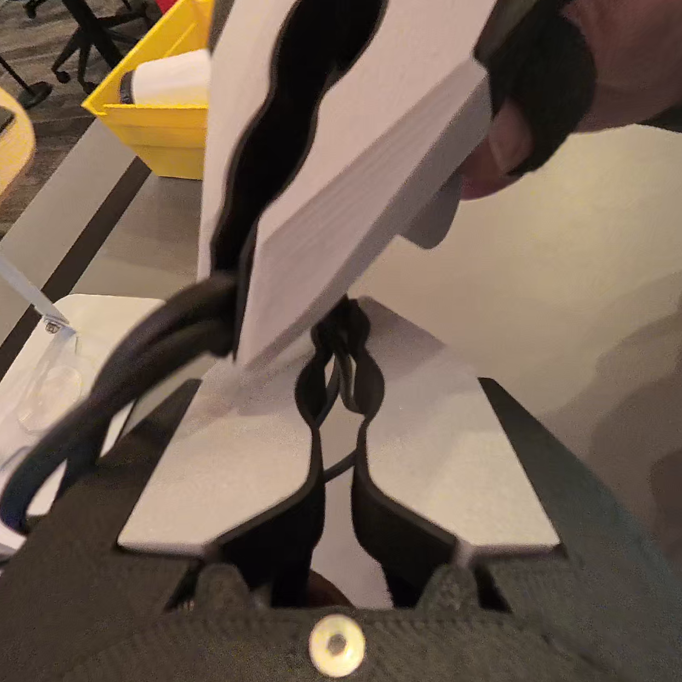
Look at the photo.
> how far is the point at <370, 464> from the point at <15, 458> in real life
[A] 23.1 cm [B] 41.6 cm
[B] 41.6 cm
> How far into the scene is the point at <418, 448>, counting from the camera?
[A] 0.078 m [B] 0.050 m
[A] 0.078 m
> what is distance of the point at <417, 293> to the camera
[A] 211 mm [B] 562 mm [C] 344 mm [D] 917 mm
[C] 344 mm
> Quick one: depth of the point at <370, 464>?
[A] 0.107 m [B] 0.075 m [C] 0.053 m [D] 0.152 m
[B] 0.075 m
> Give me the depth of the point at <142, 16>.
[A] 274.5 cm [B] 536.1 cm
[A] 274.5 cm
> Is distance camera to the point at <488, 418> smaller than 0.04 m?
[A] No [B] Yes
[A] No
